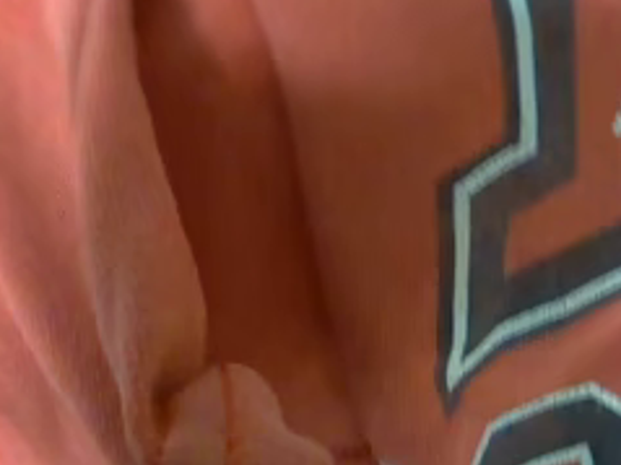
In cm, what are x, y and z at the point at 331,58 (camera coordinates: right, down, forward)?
(0.3, -2.3, 11.4)

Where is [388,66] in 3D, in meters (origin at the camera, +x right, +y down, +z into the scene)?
(0.010, -0.022, 0.113)

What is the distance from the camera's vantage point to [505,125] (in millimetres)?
115

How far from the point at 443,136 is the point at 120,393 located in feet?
0.175

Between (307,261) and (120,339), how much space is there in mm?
30

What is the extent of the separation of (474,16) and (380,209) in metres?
0.028

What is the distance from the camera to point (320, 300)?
12.0cm

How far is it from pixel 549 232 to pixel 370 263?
2.4 centimetres

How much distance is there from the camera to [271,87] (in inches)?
4.61

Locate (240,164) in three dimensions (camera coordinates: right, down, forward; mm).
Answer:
(-10, -10, 118)

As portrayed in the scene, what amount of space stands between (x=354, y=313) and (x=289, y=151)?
0.078ft

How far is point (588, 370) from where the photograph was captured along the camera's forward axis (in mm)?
122

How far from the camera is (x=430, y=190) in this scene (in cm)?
11.5

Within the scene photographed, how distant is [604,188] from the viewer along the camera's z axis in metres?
0.118

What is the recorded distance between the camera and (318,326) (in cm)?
12.0

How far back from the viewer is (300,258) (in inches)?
4.70

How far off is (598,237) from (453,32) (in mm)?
34

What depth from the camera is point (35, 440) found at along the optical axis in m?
0.116
